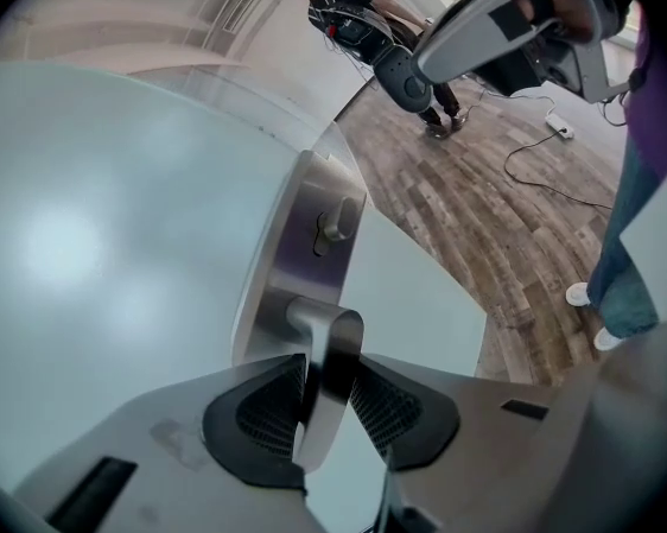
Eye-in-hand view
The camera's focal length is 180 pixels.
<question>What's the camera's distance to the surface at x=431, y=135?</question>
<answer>About 51.5 inches.</answer>
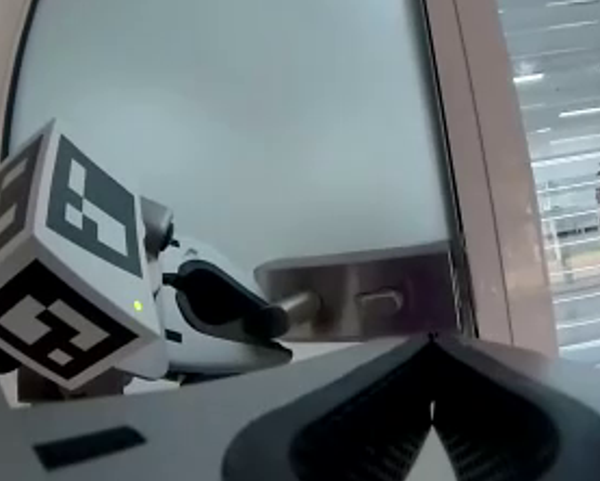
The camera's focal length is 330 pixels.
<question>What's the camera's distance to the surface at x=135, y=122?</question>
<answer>About 16.8 inches.</answer>
